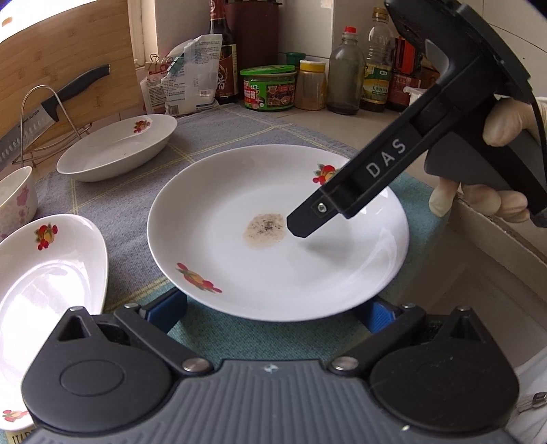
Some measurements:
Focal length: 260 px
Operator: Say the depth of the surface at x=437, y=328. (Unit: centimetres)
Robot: 7.8cm
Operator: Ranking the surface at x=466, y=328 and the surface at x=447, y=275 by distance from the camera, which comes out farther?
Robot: the surface at x=447, y=275
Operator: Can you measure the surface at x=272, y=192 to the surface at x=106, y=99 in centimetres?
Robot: 34.1cm
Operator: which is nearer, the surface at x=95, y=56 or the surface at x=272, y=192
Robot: the surface at x=272, y=192
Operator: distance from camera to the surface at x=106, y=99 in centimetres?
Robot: 31.8cm
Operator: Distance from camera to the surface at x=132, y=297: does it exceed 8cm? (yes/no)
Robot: yes
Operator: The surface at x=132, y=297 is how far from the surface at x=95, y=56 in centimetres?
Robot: 41.6cm
